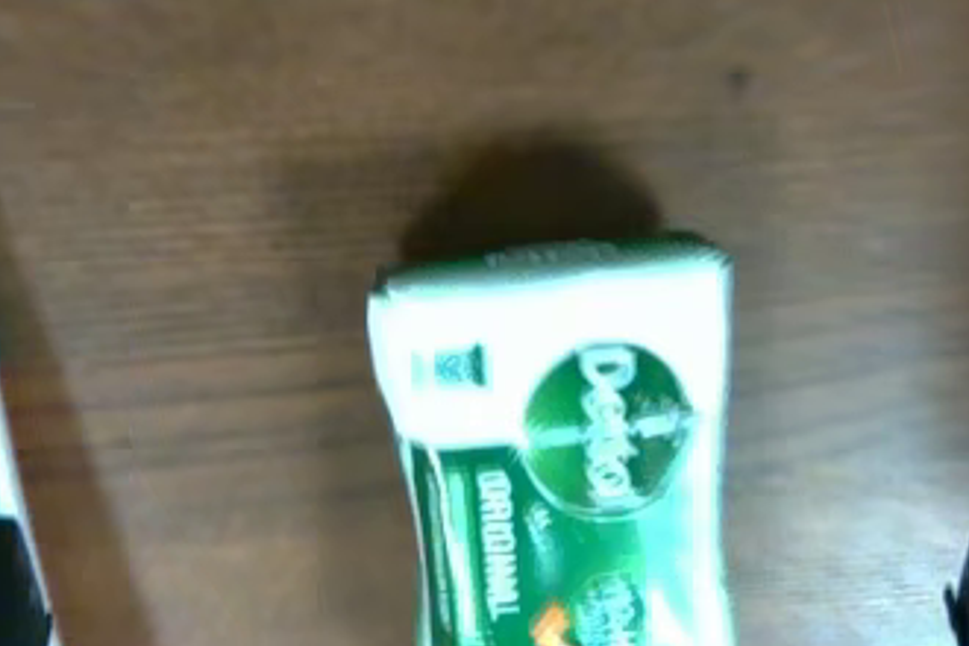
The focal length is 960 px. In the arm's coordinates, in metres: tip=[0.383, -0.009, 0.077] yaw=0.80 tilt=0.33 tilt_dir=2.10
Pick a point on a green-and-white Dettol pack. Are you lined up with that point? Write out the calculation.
Green-and-white Dettol pack: at (553, 342)
Spot straight below the gripper: (471, 409)
Offset right in the picture: about 0.012 m
Offset up in the picture: about 0.010 m
Picture right, in the arm's axes = (cos(yaw), sin(yaw)) = (cos(0.80), sin(0.80)) = (0.697, 0.717)
Picture up, in the arm's axes = (-sin(yaw), cos(yaw)) = (-0.717, 0.697)
Move = offset right * picture right + offset up * picture up = 0.012 * (0.697, 0.717) + 0.010 * (-0.717, 0.697) = (0.001, 0.016) m
New position = tip + move = (0.383, -0.009) + (0.001, 0.016) = (0.384, 0.007) m
Length of the move = sqrt(0.001^2 + 0.016^2) = 0.016 m
Lined up (within 0.02 m)? 0.016 < 0.02, so yes
